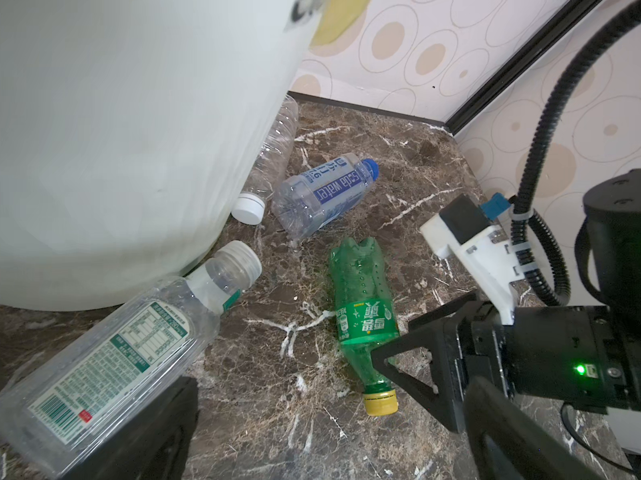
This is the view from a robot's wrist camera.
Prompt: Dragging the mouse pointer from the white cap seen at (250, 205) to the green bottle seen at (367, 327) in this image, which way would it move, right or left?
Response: Right.

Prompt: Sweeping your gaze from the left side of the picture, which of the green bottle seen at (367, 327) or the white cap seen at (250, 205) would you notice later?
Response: The green bottle.

